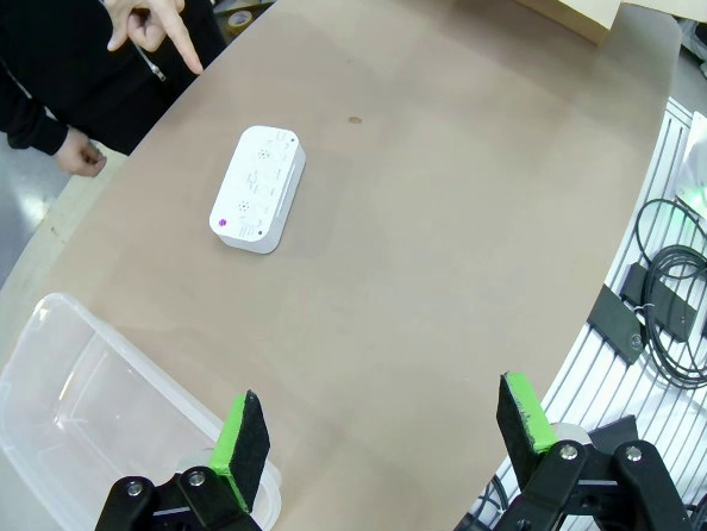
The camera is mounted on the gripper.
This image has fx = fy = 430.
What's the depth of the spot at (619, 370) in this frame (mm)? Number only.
551

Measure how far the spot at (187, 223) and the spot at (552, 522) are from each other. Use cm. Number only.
49.9

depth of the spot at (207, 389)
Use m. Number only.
0.443

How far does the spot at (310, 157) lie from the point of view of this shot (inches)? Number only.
19.9

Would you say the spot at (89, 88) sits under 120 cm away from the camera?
Yes

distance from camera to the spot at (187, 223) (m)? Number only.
0.495

